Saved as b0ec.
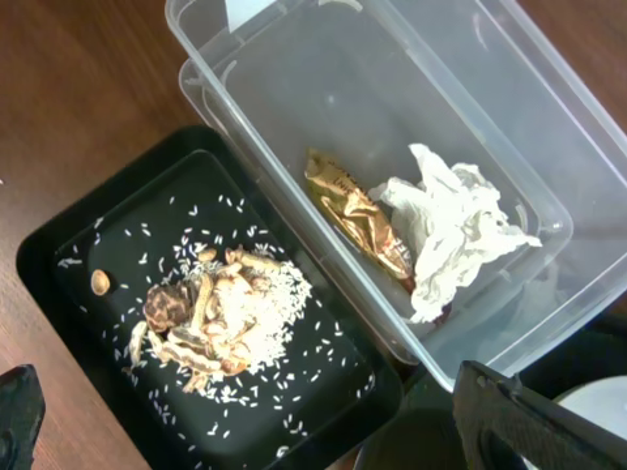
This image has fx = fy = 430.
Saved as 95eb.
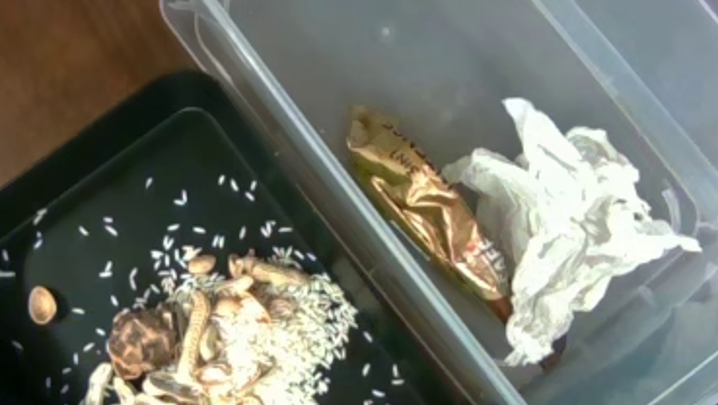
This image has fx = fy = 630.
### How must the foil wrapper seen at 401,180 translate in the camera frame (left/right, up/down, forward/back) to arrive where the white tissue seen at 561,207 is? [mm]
right 75, down 15, back 21

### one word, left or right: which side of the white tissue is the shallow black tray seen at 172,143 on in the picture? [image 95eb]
left

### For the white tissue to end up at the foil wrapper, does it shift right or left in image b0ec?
left

